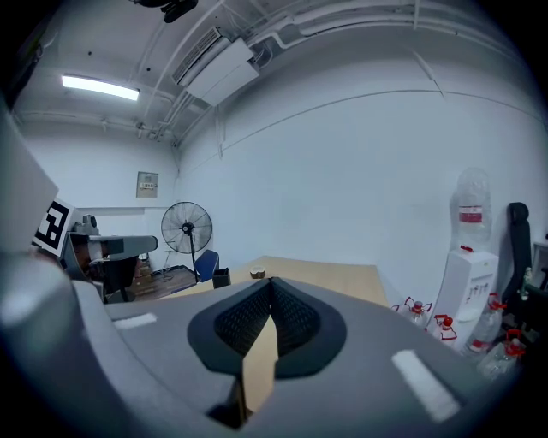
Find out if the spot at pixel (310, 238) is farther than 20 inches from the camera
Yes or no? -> yes
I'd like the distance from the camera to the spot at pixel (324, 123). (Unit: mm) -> 971
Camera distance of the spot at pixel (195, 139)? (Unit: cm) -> 226.6
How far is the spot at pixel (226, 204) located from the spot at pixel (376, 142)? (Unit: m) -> 1.744
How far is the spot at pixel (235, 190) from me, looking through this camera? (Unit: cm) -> 159.6
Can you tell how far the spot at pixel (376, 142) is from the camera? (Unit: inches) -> 29.7
